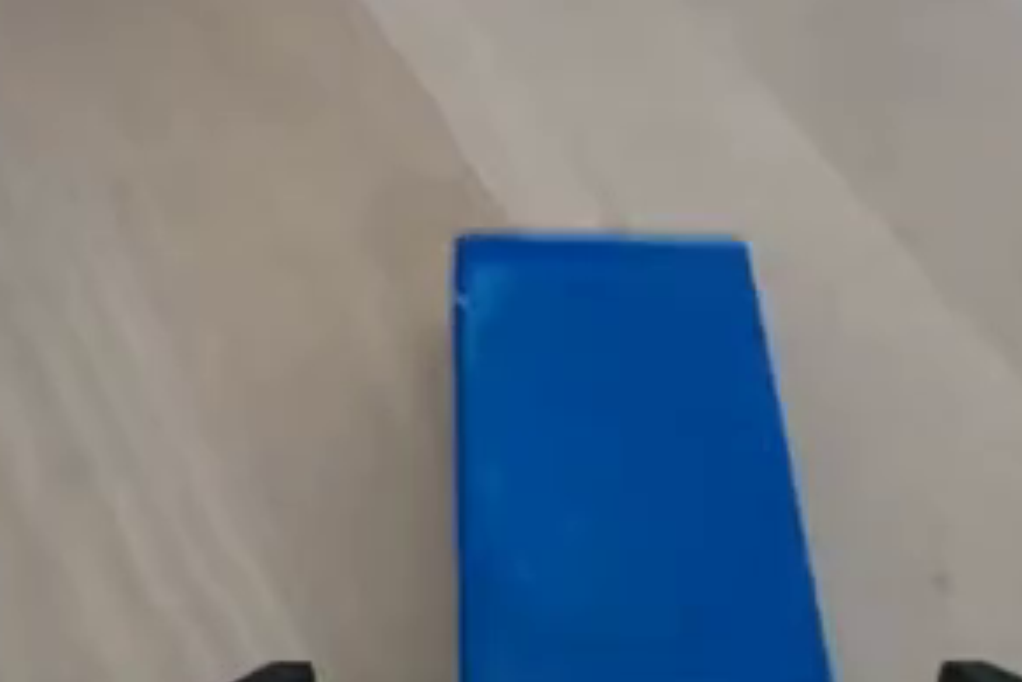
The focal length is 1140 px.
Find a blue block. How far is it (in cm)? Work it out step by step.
Location: (642, 645)
Endpoints: (460, 519), (796, 515)
Span in the image = sqrt((796 - 460)^2 + (519 - 515)^2) = 336 px
Real span ≈ 3.3 cm
Distance = focal length * real span / span in the image = 1140 * 3.3 / 336 = 11.2 cm
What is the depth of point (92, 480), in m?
0.131
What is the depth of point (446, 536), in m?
0.129
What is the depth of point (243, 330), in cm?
14.2
